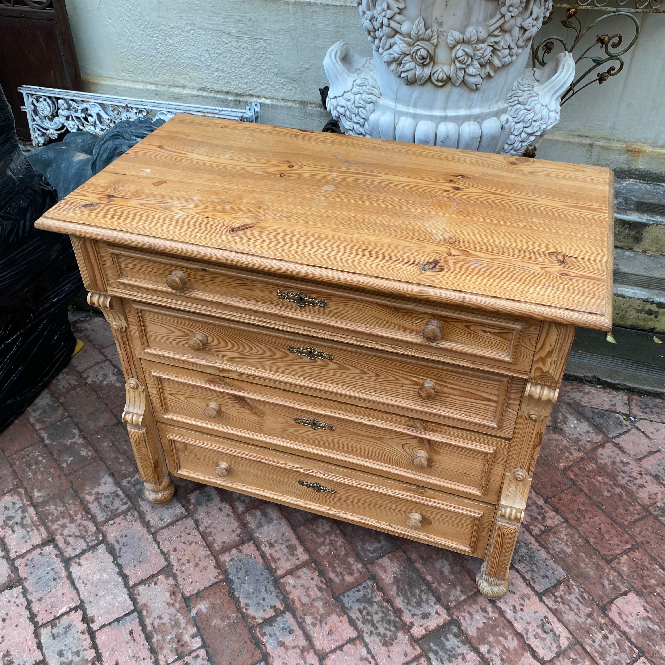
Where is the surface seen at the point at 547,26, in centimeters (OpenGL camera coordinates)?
(108, 154, -279)

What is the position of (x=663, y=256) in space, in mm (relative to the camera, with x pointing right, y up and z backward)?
(1727, 398, -2889)

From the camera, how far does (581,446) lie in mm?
2473

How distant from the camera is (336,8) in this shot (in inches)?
117

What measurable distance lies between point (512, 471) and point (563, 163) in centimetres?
97

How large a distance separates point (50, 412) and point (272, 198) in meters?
1.71

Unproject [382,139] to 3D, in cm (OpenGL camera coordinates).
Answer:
(18, 68, -195)

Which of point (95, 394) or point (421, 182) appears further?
point (95, 394)

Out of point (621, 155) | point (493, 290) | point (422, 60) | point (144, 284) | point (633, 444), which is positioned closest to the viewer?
point (493, 290)

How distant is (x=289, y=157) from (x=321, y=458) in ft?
3.28

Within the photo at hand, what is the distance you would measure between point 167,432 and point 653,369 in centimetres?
231

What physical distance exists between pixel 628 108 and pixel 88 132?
312cm

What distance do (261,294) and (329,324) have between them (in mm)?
203

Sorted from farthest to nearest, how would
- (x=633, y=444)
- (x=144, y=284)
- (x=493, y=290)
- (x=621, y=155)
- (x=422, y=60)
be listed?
(x=621, y=155) → (x=633, y=444) → (x=422, y=60) → (x=144, y=284) → (x=493, y=290)

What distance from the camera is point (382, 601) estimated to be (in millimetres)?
1940

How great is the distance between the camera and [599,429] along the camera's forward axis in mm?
2543

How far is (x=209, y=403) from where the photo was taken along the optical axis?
187cm

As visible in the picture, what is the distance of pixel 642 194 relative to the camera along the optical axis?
2.94 metres

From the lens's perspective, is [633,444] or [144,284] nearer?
[144,284]

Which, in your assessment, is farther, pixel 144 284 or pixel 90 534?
pixel 90 534

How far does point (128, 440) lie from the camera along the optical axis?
2.47m

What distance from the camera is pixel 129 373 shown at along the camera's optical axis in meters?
1.89

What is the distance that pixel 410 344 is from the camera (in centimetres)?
144
